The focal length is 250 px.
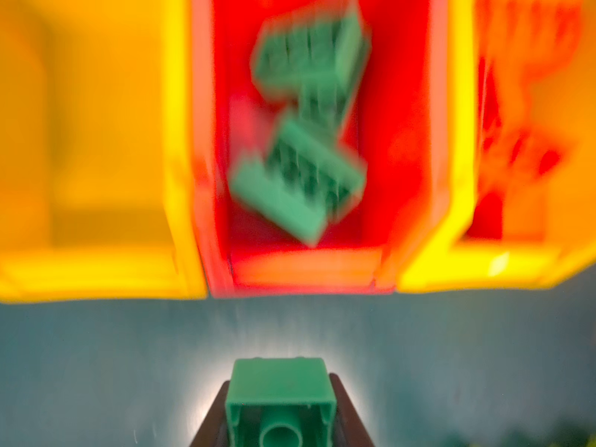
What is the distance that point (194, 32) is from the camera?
107mm

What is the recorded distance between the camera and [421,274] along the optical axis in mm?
160

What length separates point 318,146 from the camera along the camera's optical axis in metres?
0.158

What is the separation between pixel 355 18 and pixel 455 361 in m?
0.246

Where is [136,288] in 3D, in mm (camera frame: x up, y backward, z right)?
(-36, -137, -95)

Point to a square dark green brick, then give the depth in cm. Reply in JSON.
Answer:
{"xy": [279, 380], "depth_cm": 7.0}

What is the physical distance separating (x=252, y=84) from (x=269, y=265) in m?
0.126

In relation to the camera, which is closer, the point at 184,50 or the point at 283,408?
the point at 283,408

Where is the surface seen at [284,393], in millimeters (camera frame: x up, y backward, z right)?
(-43, -66, -4)

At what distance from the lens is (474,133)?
4.91 inches

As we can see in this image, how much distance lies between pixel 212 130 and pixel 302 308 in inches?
5.31

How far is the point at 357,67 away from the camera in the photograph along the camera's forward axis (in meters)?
0.169

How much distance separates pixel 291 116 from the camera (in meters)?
0.159

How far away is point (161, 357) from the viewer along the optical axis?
0.171 metres

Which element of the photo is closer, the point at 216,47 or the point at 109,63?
the point at 216,47

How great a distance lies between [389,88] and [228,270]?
137 millimetres

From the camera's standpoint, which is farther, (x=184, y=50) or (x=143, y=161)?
(x=143, y=161)

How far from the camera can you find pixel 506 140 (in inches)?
6.97

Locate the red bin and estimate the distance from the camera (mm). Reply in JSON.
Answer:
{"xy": [309, 267], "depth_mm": 149}
